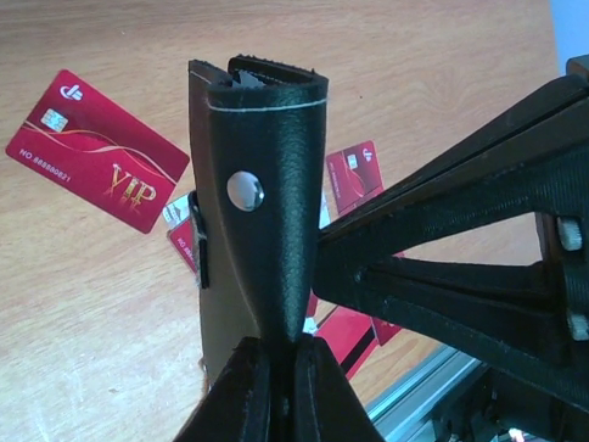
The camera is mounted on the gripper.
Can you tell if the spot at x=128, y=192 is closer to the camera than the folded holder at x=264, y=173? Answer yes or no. no
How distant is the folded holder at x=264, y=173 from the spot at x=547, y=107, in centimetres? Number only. 7.2
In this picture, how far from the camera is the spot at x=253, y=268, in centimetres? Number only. 7.7
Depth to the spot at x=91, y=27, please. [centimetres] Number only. 24.6
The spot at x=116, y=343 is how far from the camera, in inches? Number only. 10.3
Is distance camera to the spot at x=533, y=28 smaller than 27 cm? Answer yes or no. no
